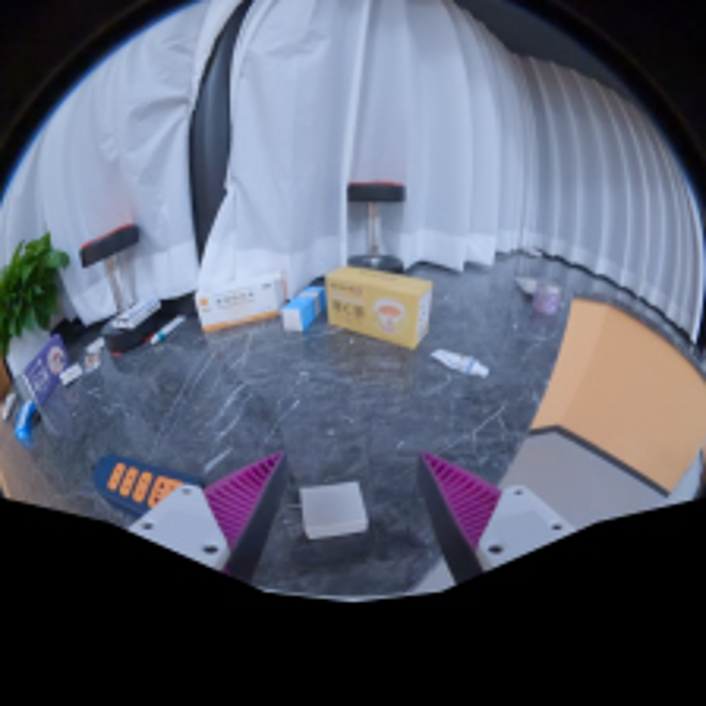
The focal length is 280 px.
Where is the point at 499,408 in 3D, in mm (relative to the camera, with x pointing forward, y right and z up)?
(331, 198, -76)

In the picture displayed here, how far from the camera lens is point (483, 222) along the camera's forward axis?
2.564ft

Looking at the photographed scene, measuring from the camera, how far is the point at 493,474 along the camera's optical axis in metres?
0.248

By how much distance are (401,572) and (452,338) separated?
39.4 cm

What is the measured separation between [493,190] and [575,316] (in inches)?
24.29

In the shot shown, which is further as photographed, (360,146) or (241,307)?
(360,146)

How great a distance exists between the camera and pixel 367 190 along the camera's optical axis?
554 millimetres

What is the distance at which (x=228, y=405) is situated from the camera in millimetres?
341

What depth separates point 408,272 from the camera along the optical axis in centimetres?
79.1

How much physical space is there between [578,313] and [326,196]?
1057mm

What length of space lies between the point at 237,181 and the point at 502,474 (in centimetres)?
64.8

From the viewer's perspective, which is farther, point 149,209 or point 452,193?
point 452,193

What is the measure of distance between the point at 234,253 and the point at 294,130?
0.287m

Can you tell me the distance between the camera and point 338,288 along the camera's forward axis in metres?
0.466

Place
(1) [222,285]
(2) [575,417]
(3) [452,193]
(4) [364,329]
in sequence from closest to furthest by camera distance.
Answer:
(4) [364,329] < (1) [222,285] < (3) [452,193] < (2) [575,417]

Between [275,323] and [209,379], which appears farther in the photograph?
[275,323]

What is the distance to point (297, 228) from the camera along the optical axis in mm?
520

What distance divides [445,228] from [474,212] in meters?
0.135

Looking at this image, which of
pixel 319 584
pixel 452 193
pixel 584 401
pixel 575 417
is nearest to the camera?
pixel 319 584

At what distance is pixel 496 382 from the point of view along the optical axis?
1.223ft

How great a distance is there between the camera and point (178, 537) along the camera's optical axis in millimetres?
61

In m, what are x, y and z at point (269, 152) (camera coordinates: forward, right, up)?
(0.409, -0.162, 0.384)

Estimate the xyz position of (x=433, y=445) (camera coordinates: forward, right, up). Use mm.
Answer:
(287, 89, -105)
